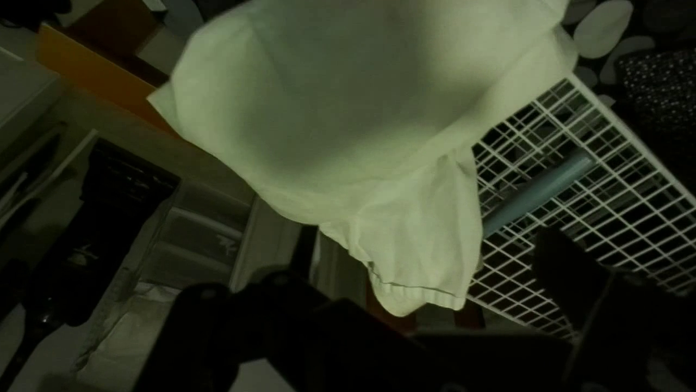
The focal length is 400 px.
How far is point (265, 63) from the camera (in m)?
0.312
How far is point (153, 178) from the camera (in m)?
1.771
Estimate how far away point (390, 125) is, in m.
0.301
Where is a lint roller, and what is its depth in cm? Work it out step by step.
Position in the image: (538, 192)
Edges: (483, 229), (588, 157)
Apparent span = √((588 - 483)² + (229 - 157)²) = 127 px
Real span ≈ 10.5 cm
Distance = focal length × real span / apparent span = 400 × 10.5 / 127 = 33.1 cm
